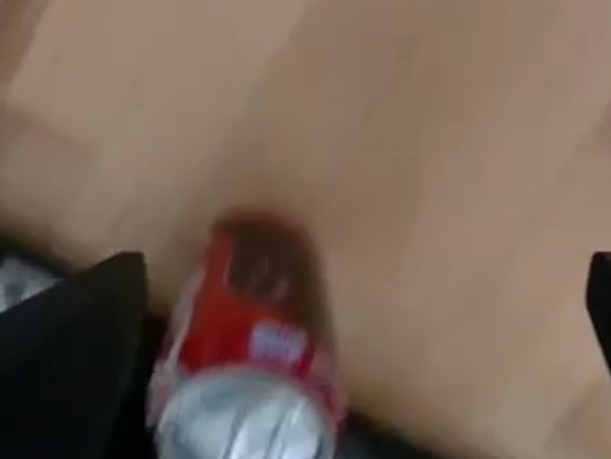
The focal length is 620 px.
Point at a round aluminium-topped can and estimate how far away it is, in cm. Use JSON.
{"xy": [244, 386], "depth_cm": 17.7}
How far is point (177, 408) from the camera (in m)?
0.179
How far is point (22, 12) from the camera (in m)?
0.260
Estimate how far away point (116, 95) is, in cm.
27.2
